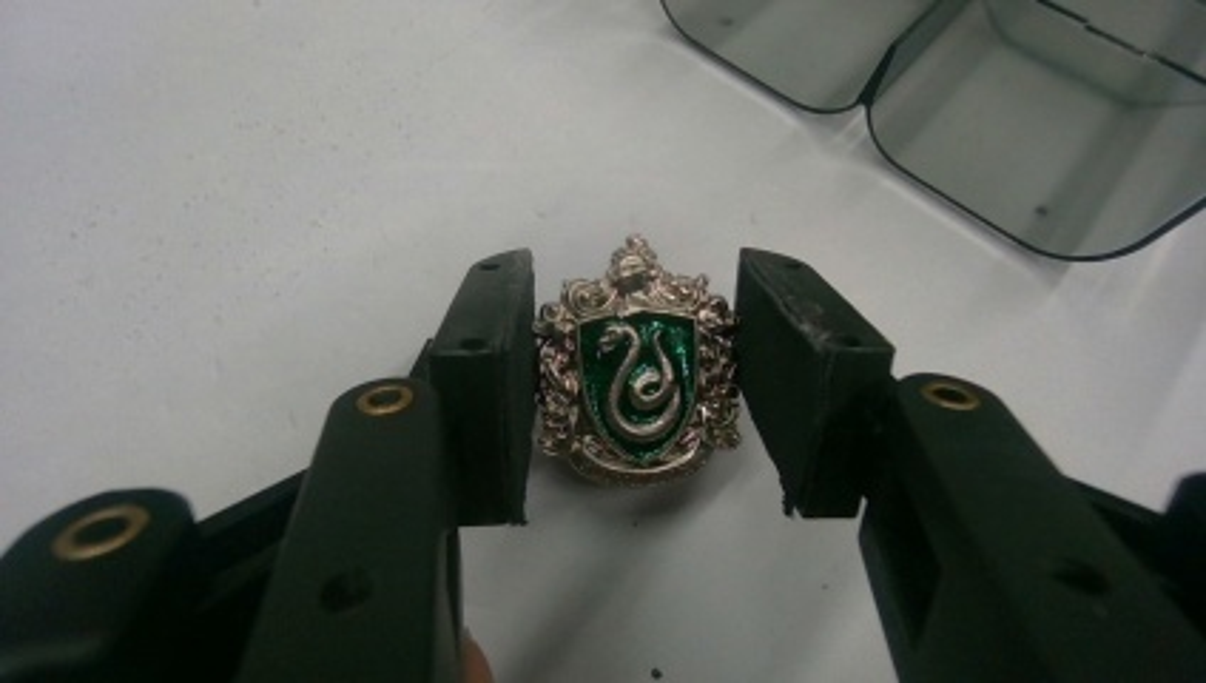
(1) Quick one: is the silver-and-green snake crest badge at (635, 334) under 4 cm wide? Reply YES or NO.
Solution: YES.
